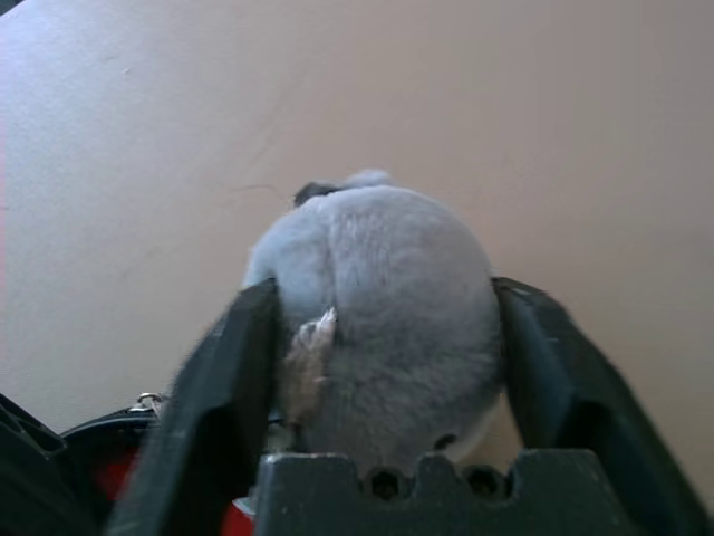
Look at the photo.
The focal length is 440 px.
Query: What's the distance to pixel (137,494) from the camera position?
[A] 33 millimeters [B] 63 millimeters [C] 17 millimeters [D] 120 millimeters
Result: [B]
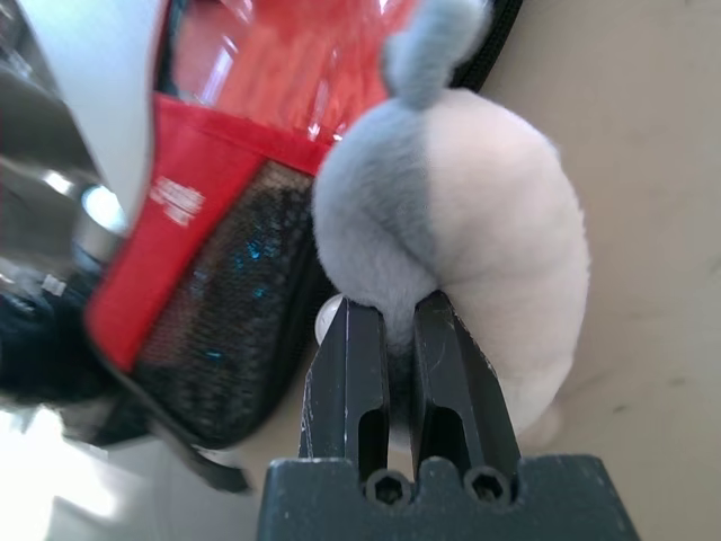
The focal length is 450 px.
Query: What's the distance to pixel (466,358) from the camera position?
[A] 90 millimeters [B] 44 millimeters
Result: [A]
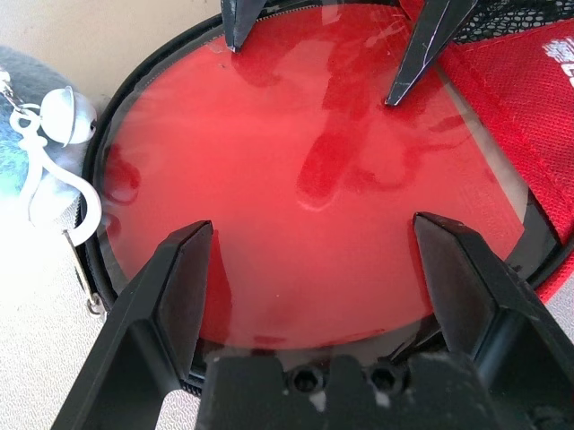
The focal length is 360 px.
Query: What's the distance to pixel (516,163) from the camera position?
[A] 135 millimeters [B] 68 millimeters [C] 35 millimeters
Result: [A]
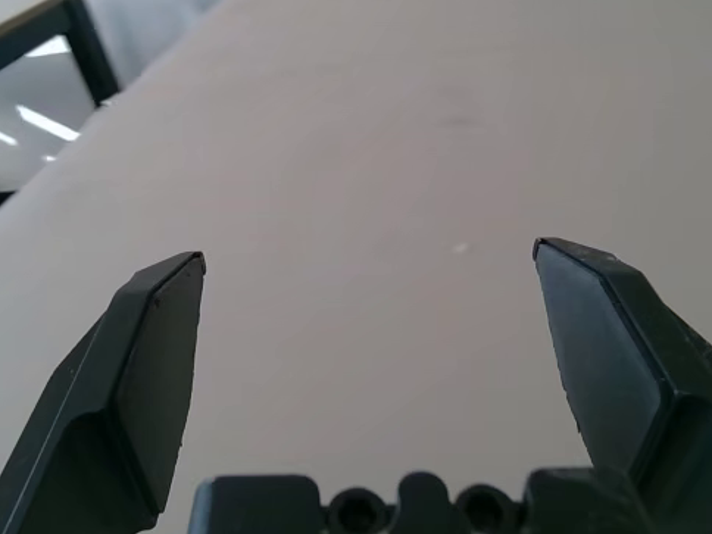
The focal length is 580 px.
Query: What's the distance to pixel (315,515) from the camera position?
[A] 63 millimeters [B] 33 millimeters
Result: [A]
